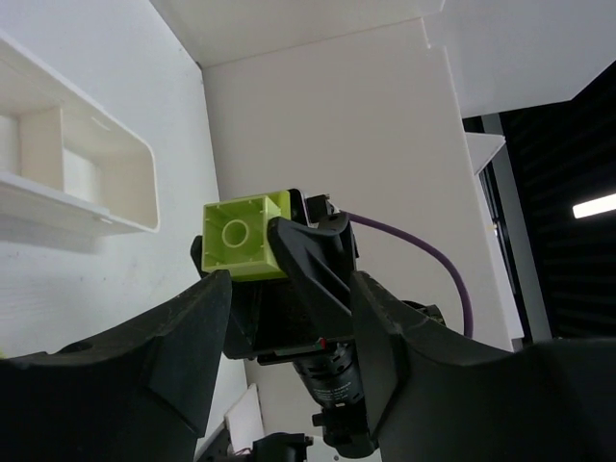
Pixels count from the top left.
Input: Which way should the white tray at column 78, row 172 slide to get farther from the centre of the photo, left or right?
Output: left
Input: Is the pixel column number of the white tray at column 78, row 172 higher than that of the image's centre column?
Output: no
